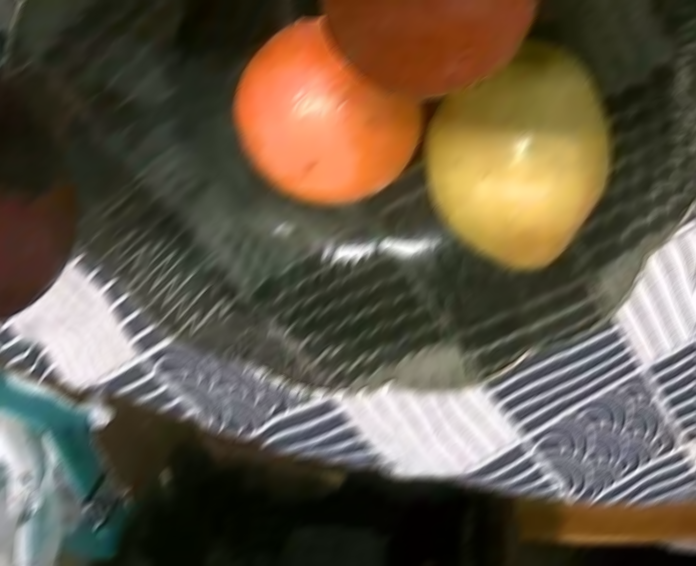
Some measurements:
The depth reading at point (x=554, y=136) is fifteen centimetres.
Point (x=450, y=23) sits nine centimetres from the camera.
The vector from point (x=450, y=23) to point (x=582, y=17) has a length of twelve centimetres.
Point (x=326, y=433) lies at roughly thirty-one centimetres from the camera.
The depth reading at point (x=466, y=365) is twenty-four centimetres.
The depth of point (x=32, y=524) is forty-eight centimetres.
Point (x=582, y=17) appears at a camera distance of seventeen centimetres.
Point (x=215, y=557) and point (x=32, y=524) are twenty centimetres apart.
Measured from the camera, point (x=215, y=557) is fifty-six centimetres away.
